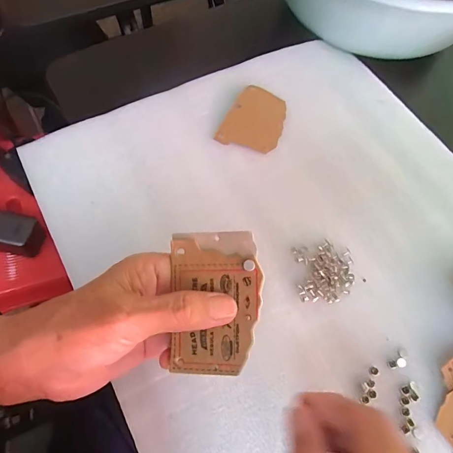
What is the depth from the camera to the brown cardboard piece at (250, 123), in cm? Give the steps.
Opposite edges: (255, 85), (225, 144)
Physical span across the view ≈ 6.6 cm
Apparent span = √((255 - 225)² + (144 - 85)²) = 66 px
Focal length ≈ 360 px
Depth = focal length · physical span / apparent span = 360 · 6.6 / 66 = 36.0 cm
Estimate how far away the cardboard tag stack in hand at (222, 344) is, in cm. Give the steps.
Opposite edges: (218, 232), (217, 375)
Physical span across the view ≈ 8.6 cm
Apparent span = √((218 - 217)² + (375 - 232)²) = 143 px
Depth = focal length · physical span / apparent span = 360 · 8.6 / 143 = 21.7 cm
